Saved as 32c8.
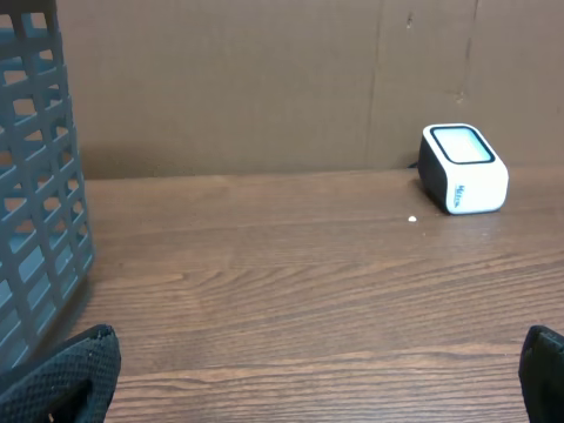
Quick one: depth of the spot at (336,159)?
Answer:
25.1 inches
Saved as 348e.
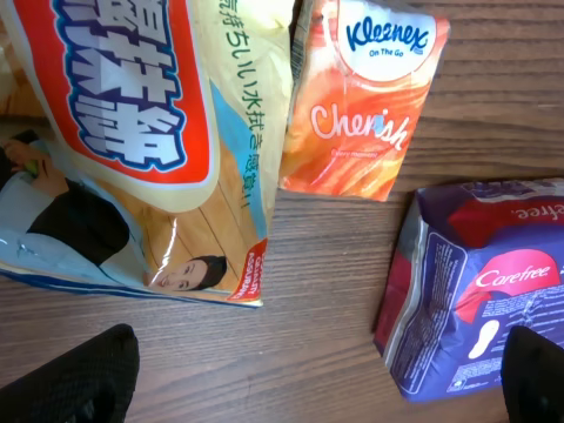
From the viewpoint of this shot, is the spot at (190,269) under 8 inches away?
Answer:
Yes
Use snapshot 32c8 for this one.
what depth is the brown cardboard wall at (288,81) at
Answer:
22.7 inches
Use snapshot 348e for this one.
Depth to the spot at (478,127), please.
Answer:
7.3 inches
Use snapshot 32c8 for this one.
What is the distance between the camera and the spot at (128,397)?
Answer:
11.3 inches
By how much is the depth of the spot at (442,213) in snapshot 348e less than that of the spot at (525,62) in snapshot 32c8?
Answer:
15.3 inches
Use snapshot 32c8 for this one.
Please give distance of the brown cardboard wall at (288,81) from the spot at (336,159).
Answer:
5.8 inches
